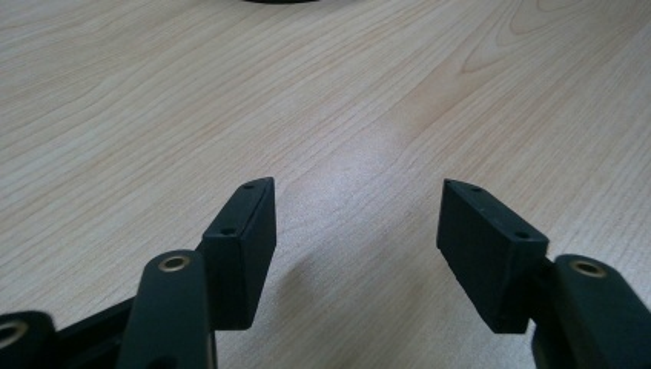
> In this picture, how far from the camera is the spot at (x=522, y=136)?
~0.146 m
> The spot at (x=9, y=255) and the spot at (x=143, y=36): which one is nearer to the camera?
the spot at (x=9, y=255)
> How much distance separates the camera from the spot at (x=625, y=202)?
~0.127 m
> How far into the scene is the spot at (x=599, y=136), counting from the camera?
~0.144 m
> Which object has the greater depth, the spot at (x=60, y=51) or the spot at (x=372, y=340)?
the spot at (x=60, y=51)
